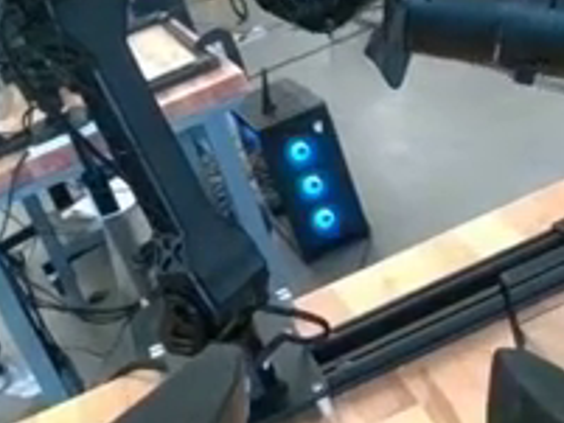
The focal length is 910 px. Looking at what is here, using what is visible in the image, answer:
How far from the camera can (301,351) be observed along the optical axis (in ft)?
2.56

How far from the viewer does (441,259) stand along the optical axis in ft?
2.99

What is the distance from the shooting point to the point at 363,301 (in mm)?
893

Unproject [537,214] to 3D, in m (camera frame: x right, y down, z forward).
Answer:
(0.258, 0.003, 0.919)

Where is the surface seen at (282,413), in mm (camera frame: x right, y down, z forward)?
(0, 169, 759)

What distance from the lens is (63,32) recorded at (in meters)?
0.63

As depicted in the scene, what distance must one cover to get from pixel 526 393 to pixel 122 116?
600 millimetres

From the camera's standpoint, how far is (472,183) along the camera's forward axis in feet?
10.22

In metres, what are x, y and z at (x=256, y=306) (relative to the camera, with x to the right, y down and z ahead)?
(-0.021, 0.078, 0.748)

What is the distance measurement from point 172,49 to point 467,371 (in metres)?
1.74

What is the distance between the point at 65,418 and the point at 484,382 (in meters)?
0.41

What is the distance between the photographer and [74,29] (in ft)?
2.08

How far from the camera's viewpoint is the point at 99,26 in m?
0.65

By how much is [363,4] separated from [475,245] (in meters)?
0.49

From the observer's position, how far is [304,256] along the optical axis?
3.00 metres

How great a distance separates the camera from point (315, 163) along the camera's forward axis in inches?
114.24
